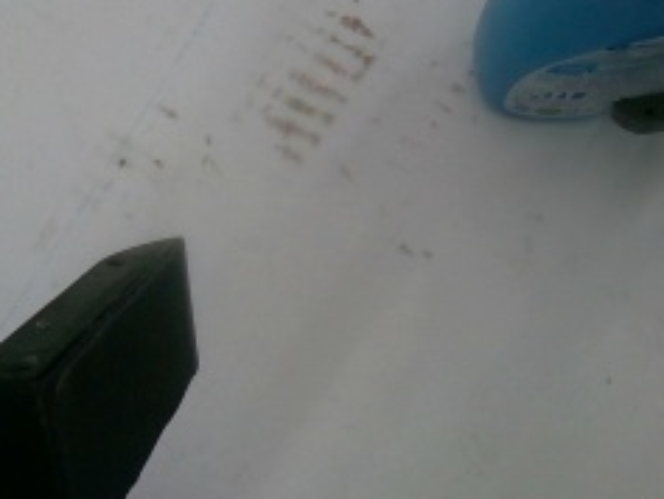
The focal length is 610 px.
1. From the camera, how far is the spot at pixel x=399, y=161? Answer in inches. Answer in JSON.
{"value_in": 10.8}
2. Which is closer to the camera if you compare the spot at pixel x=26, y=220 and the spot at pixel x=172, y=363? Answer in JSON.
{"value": "spot at pixel x=172, y=363"}
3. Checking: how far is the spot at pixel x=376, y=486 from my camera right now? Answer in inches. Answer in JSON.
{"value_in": 11.0}
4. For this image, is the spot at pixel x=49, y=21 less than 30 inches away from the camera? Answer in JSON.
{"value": true}
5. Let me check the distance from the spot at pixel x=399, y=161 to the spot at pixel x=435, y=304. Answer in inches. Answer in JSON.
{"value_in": 2.6}
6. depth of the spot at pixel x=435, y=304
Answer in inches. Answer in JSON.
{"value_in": 10.8}
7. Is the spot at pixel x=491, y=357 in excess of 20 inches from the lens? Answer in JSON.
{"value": false}
